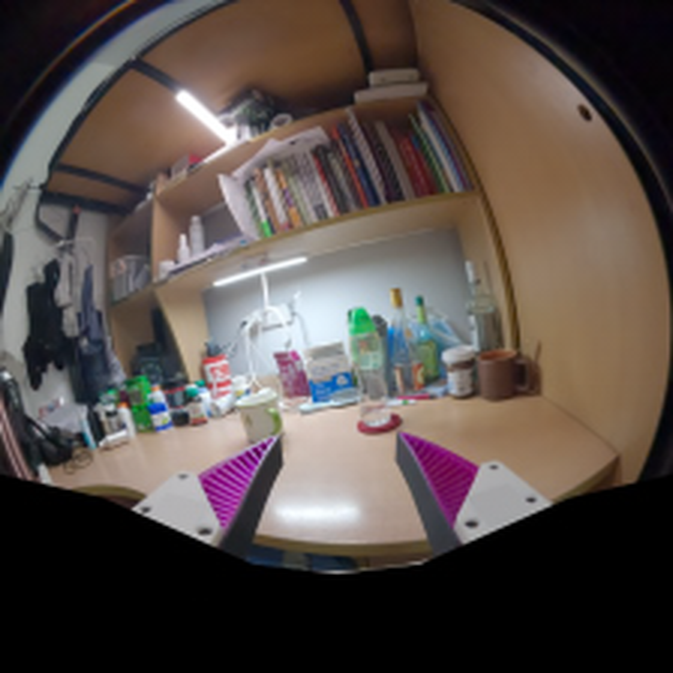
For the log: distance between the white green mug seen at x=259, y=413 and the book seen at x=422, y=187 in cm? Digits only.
65.4
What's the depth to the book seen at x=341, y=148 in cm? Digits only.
57.4
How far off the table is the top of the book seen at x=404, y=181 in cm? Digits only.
71.2
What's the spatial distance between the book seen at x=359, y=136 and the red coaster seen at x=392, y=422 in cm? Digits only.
68.2
